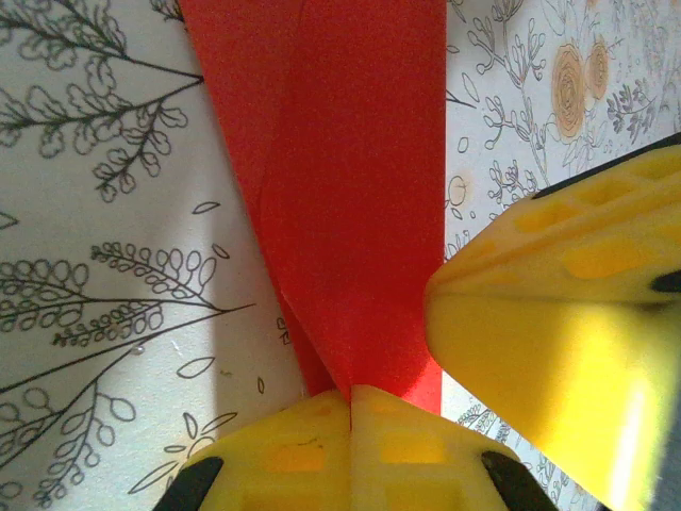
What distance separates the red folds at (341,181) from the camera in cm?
The red folds at (341,181) sits 8.6 cm from the camera.

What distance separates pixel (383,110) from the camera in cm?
Pixel (383,110) sits 9.2 cm from the camera.

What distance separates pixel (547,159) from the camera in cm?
Pixel (547,159) sits 16.5 cm from the camera.

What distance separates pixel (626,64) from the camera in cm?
Pixel (626,64) sits 22.9 cm from the camera.

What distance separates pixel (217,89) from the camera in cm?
Pixel (217,89) sits 6.9 cm from the camera.

